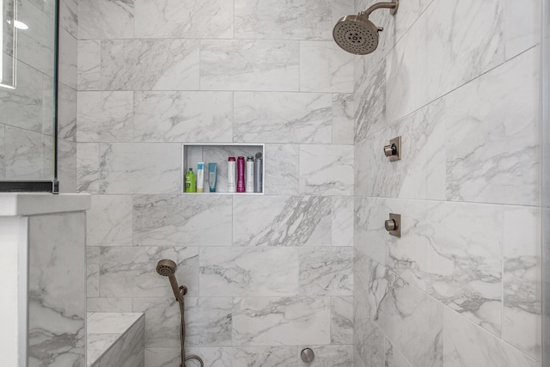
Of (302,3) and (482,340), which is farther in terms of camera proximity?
(302,3)

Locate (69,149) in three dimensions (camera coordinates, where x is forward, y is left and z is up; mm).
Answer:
(1720, 1073, 175)

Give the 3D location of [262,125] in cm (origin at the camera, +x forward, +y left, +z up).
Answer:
(177, 7, 31)

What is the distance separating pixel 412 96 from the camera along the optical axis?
3.49 feet

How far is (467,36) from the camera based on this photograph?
772 millimetres

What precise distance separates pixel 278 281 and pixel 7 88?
1.47 metres

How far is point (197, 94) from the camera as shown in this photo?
69.6 inches

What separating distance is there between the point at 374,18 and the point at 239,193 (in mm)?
1048

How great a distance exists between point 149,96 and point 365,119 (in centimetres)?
113

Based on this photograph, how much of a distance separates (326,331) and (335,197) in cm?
72

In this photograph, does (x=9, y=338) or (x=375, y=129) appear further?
(x=375, y=129)

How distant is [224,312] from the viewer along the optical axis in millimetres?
1755

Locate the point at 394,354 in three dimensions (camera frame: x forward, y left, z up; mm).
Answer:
(1202, -434, -623)

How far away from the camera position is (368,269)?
1.52 metres

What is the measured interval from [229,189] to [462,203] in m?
1.21

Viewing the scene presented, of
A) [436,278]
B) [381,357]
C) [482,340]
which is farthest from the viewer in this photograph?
[381,357]

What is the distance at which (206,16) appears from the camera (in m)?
1.77

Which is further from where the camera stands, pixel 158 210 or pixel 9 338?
pixel 158 210

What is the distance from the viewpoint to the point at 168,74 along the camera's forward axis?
1770mm

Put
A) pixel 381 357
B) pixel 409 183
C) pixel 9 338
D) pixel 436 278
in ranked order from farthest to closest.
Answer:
pixel 381 357
pixel 409 183
pixel 436 278
pixel 9 338

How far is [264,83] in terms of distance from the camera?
5.83 feet

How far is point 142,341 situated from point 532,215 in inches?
70.5

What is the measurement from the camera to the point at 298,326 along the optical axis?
5.78 feet
